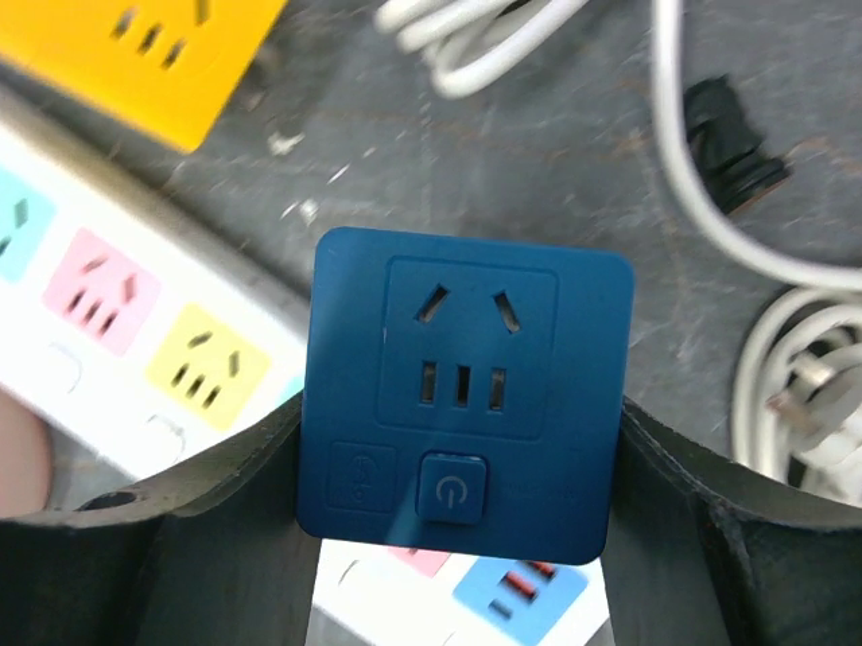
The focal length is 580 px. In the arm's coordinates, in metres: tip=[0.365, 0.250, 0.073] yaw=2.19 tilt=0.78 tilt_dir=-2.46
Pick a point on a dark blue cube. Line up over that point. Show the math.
Dark blue cube: pixel (463, 390)
Where the gripper would land: (459, 390)
Error right in the image ≈ 0.004 m
Error up in the image ≈ 0.009 m
Image right, in the arm's axes = (cos(yaw), sin(yaw)) = (cos(2.19), sin(2.19)) = (-0.580, 0.814)
Image up, in the arm's axes = (-sin(yaw), cos(yaw)) = (-0.814, -0.580)
Move = error right × image right + error up × image up = 0.004 × (-0.580, 0.814) + 0.009 × (-0.814, -0.580) = (-0.010, -0.002) m
New position = tip + move = (0.365, 0.250) + (-0.010, -0.002) = (0.355, 0.248) m
Distance to move = √((-0.010)² + (-0.002)²) = 0.010 m
Lined up already (within 0.02 m)? 0.010 < 0.02, so yes
